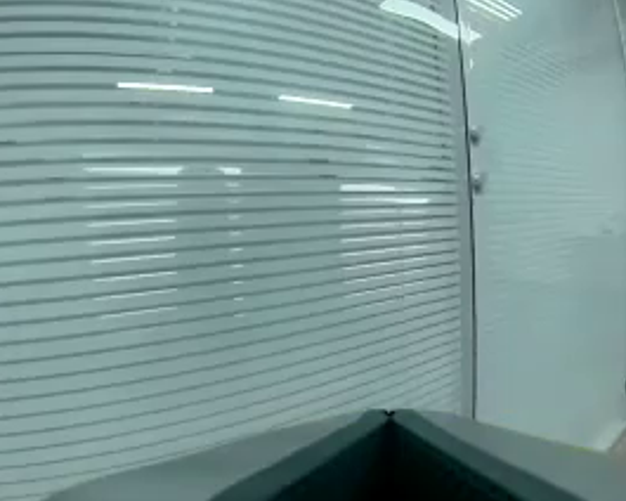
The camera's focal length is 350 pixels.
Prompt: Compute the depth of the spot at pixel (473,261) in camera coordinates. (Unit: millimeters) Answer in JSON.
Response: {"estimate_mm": 681}

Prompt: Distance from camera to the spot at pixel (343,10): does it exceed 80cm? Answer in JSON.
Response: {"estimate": false}

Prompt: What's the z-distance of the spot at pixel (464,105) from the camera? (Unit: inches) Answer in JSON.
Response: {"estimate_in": 25.7}

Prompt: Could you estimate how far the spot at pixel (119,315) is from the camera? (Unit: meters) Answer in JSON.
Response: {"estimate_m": 0.449}

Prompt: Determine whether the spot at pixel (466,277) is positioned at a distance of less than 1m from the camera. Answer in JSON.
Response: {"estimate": true}

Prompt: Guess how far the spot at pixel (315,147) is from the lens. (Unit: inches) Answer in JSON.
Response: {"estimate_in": 21.4}

